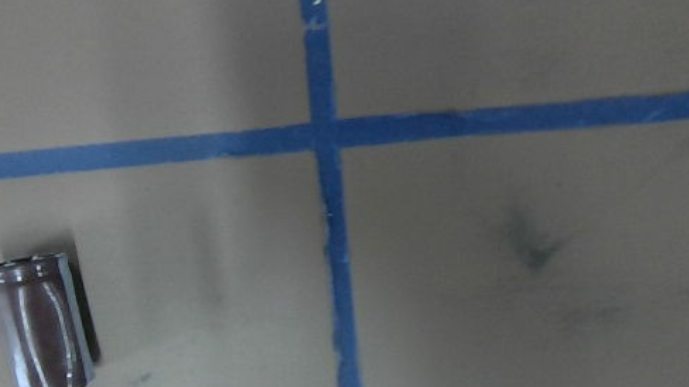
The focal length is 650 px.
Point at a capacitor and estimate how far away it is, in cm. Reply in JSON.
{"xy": [31, 290], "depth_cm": 23.4}
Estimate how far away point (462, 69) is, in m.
0.244
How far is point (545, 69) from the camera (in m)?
0.244
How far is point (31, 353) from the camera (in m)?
0.238
